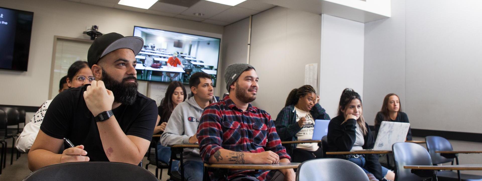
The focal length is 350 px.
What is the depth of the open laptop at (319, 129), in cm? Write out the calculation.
Endpoints: (322, 119), (318, 140)
Real size ≈ 22.4 cm
Size in pixels = √((322 - 318)² + (140 - 119)²) = 21 px
Depth = focal length · real size / size in pixels = 350 · 22.4 / 21 = 373.3 cm
